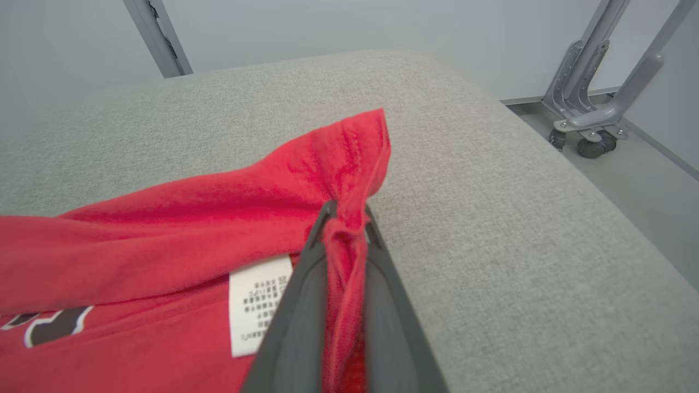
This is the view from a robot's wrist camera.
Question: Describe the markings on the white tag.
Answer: small lines of dark print

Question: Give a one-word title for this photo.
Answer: Gripping

Question: Depth-wise, the spot at column 214, row 64 or the red garment at column 191, row 218: which comes first?
Answer: the red garment at column 191, row 218

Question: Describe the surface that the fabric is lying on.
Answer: a speckled grey tabletop

